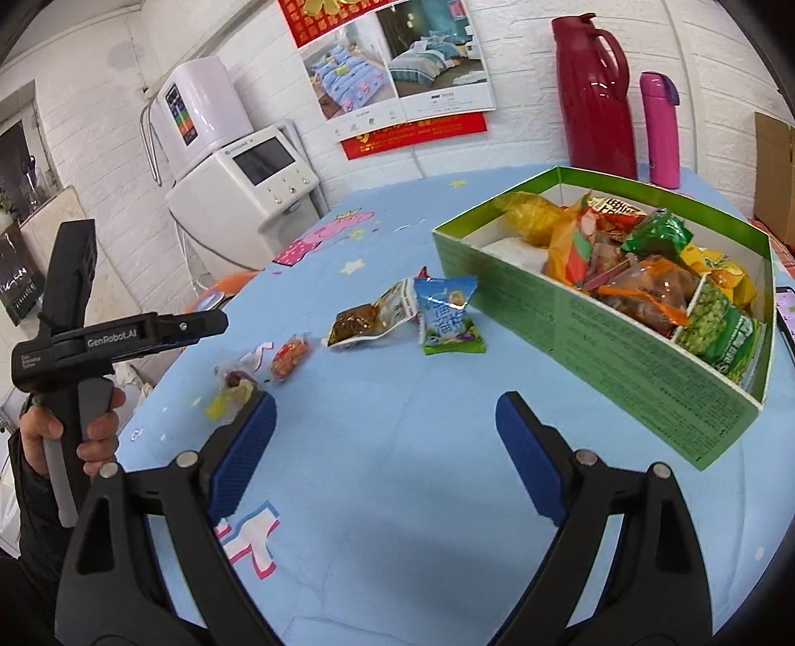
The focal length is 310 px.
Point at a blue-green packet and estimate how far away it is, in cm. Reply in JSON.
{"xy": [445, 324], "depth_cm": 21.9}
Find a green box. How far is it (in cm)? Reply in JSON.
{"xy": [597, 337], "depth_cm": 14.3}
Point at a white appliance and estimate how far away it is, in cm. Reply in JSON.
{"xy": [244, 202], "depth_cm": 63.1}
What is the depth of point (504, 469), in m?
0.153
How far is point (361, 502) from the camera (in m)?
0.167
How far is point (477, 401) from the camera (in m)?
0.197
